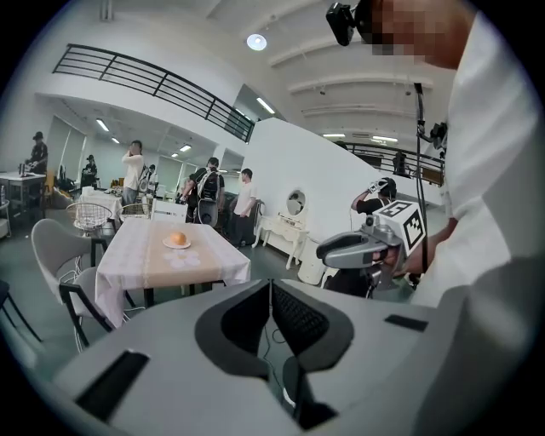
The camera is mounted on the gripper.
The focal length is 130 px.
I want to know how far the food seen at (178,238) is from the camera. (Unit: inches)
Roughly 23.4 inches.
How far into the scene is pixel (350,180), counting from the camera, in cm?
Estimated at 220.0 centimeters.
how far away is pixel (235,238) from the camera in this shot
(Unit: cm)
That's 256.1 centimeters.
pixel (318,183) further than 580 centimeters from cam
nope
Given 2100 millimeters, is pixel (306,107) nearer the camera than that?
nope
